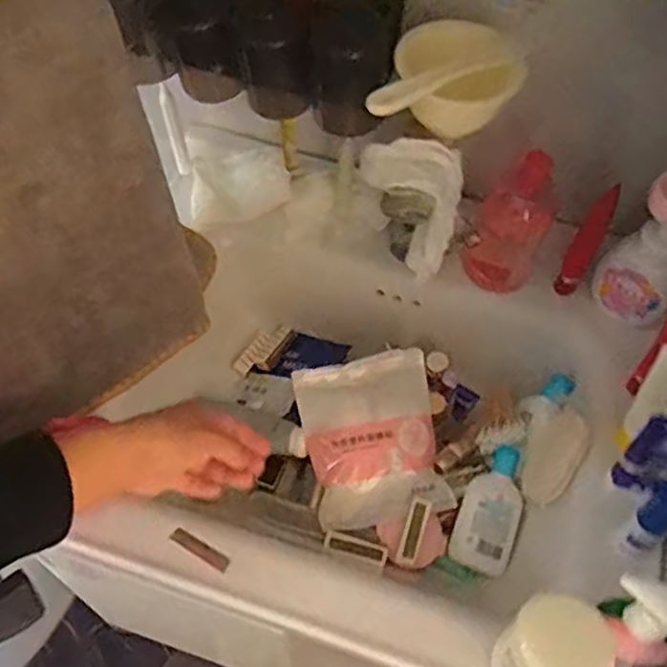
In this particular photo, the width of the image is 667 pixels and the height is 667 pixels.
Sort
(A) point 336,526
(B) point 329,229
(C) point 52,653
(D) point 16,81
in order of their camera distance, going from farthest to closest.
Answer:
(C) point 52,653 → (B) point 329,229 → (A) point 336,526 → (D) point 16,81

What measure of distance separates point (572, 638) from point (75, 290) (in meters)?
0.508

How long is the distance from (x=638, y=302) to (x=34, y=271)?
23.46 inches

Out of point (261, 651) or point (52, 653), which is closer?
point (261, 651)

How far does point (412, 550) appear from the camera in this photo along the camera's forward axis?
2.327 feet

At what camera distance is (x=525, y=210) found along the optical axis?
0.703 meters

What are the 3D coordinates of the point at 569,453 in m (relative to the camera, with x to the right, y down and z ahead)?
(0.233, 0.119, 0.697)

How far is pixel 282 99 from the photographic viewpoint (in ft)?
2.199

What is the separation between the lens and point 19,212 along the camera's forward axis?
1.828 feet

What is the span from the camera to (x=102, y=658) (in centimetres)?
131.4

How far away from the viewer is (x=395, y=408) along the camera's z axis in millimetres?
743

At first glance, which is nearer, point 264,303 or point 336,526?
point 336,526

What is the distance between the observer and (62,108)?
548 millimetres

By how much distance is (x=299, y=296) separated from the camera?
87.8 cm

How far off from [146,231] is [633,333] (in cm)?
51.6

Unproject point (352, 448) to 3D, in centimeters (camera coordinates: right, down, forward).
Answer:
(1.9, 11.9, 73.0)

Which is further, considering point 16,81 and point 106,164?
point 106,164

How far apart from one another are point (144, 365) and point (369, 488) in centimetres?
26.4

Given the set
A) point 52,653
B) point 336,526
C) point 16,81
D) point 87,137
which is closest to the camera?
point 16,81

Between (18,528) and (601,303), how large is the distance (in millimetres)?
609

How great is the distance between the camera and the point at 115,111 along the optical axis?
1.944ft

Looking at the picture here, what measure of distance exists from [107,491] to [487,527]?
404mm

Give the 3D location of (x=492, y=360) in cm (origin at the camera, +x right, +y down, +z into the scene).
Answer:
(19.2, 3.3, 84.9)
